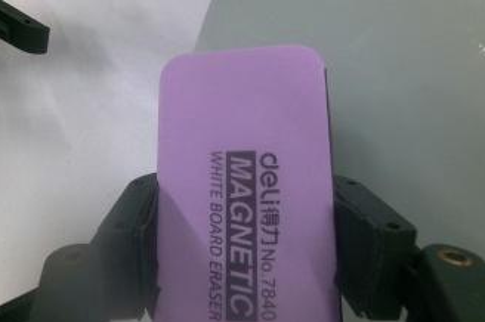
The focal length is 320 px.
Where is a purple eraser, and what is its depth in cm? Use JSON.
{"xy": [249, 299], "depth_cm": 7.4}
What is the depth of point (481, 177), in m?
0.09
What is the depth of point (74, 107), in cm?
25.4
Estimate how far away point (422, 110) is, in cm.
10.2
